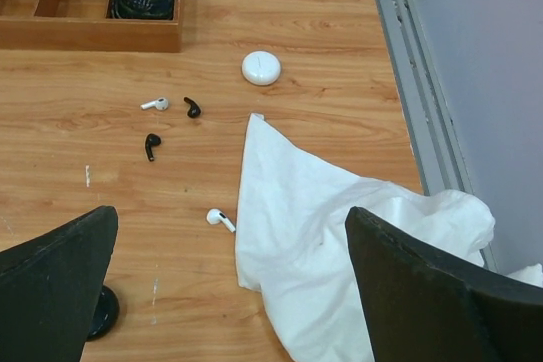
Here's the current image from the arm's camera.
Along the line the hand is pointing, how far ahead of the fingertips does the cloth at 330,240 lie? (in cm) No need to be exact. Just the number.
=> 10
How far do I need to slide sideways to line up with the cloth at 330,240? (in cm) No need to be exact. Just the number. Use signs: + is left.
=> -8
